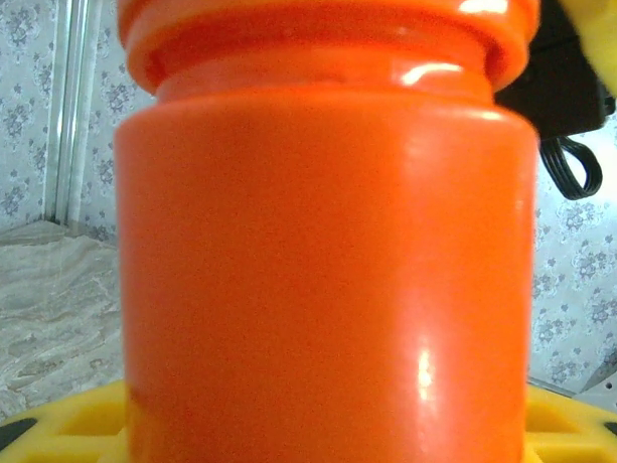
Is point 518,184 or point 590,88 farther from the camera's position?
point 590,88

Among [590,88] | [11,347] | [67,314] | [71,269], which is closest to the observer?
[590,88]

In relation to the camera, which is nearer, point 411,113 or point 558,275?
point 411,113

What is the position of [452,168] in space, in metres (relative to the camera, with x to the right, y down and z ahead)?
(0.016, -0.007, 0.045)

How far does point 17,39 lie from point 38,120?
122 millimetres

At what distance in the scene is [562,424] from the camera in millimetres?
62

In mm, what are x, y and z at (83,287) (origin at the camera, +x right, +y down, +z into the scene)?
(-312, 77, 543)

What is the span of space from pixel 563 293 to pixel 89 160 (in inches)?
31.99

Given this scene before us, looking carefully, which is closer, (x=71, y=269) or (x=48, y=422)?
(x=48, y=422)

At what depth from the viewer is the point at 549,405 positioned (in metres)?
0.066

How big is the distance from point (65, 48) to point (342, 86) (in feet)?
2.408

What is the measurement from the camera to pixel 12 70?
1.809 ft

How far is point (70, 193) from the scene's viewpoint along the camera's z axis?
0.709 meters

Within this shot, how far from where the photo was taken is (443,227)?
4.5cm

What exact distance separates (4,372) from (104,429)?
435mm

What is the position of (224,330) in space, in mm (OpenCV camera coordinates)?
(-10, 12, 46)

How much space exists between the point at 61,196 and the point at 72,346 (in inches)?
14.40

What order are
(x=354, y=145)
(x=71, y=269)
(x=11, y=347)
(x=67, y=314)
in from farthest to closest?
(x=71, y=269), (x=67, y=314), (x=11, y=347), (x=354, y=145)

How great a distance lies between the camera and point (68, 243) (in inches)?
24.80

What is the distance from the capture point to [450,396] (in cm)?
4.6

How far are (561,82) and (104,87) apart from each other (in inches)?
27.76

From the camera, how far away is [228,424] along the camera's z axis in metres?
0.046

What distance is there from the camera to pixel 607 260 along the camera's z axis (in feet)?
1.846
